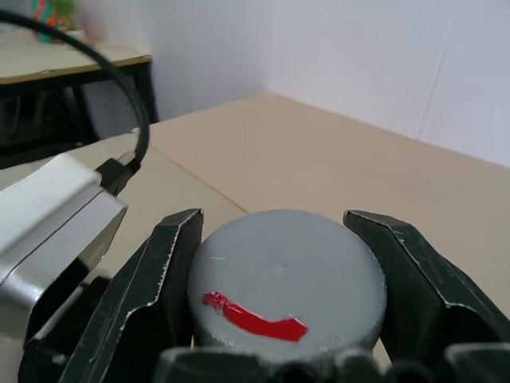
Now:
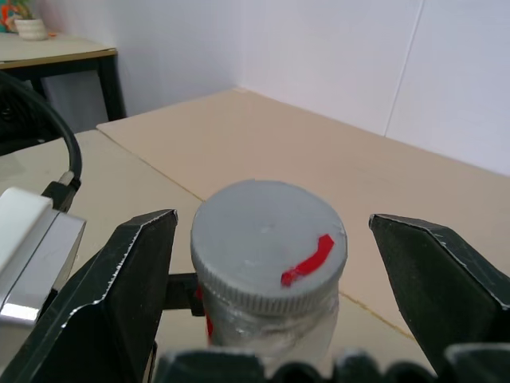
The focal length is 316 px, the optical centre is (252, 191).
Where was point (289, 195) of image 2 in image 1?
moved
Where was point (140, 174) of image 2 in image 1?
[172, 174]
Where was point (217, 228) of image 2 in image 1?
moved
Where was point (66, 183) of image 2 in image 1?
moved
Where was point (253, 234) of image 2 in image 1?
moved
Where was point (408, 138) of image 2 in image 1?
[443, 142]
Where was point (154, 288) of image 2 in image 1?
on the gripper
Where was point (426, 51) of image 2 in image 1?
[464, 51]
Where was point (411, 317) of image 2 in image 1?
on the gripper
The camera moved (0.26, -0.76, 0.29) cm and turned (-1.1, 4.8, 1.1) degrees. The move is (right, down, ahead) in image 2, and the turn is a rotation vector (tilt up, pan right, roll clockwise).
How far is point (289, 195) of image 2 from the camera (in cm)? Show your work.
In image 1: it moved, so can't triangulate
Depth ≈ 9.1 cm
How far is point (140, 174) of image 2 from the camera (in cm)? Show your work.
In image 1: (172, 174)
Lens distortion: small
Corrected for the turn = (172, 174) rotated by (1.1, -4.8, -1.1) degrees = (143, 169)
Disparity in y = 169 - 174 = -5 px, too small to triangulate
Depth ≈ 47.9 cm
